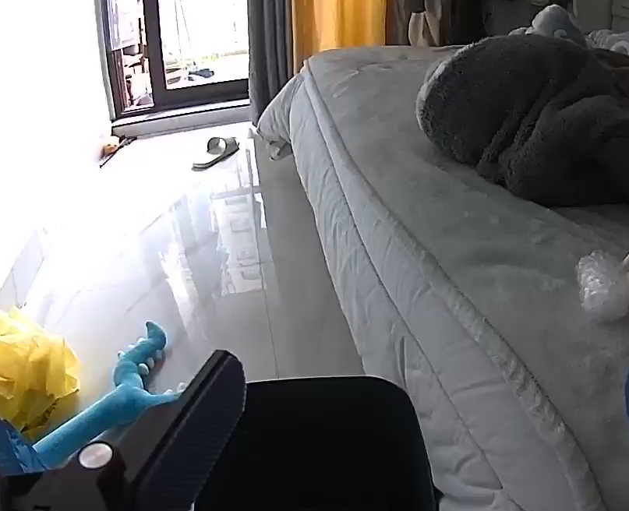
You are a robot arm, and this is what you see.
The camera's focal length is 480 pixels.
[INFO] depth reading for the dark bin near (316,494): 63.3 cm.
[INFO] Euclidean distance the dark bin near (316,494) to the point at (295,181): 113.9 cm.
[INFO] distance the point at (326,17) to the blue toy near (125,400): 167.4 cm.
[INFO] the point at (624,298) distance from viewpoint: 28.9 cm.
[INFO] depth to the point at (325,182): 80.8 cm.
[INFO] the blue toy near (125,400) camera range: 81.6 cm.
